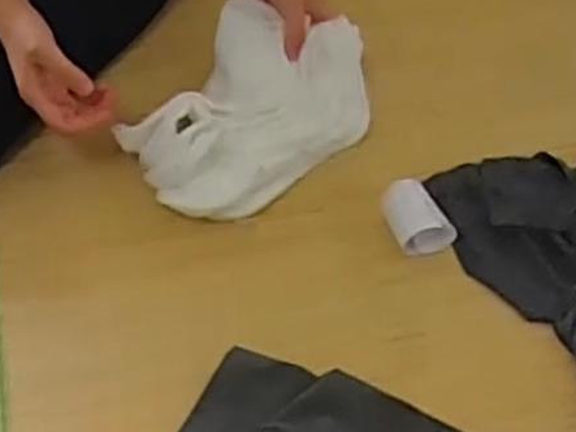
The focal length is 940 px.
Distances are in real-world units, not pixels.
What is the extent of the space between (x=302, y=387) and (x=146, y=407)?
127 millimetres

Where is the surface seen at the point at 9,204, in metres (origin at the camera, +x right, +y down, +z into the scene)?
(-0.265, -0.011, 0.881)

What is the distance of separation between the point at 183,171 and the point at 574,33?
0.496m

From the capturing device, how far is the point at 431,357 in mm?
774

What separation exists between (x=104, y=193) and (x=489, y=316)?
0.369 m

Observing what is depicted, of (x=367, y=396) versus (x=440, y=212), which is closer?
(x=367, y=396)

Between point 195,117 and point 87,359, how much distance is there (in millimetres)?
248

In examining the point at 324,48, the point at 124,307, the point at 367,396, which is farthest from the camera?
the point at 324,48

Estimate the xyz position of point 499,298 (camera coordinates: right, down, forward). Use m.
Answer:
(0.179, 0.070, 0.800)

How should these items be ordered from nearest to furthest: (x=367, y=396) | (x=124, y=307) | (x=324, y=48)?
(x=367, y=396), (x=124, y=307), (x=324, y=48)

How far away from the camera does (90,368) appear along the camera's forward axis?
761 mm

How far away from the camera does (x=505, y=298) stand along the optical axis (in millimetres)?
804

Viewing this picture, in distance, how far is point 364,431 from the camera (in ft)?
2.289

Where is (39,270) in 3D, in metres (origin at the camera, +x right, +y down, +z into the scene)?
(-0.222, 0.048, 0.828)

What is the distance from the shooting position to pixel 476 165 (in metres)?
0.890

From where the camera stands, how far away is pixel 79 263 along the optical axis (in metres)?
0.831

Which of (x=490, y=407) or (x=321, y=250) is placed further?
(x=321, y=250)

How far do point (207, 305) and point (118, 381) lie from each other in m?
0.103

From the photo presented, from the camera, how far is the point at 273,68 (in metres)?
0.910

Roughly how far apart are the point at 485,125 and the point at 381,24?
0.199 m

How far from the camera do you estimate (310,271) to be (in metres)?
0.835

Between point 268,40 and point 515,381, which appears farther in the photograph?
point 268,40

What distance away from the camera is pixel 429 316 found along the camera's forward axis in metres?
0.797
